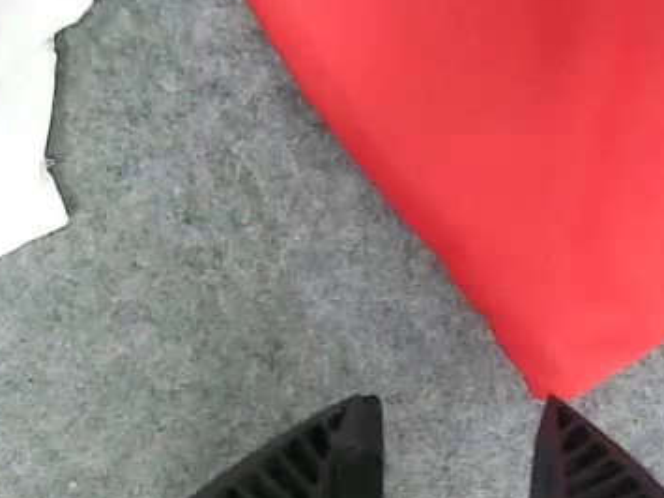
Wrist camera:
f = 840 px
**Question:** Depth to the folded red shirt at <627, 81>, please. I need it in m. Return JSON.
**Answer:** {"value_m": 0.207}

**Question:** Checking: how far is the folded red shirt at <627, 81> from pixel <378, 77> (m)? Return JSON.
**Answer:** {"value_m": 0.063}

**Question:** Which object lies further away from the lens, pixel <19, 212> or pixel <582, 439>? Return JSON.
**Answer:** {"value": "pixel <19, 212>"}

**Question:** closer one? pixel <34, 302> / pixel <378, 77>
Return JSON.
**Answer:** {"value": "pixel <378, 77>"}

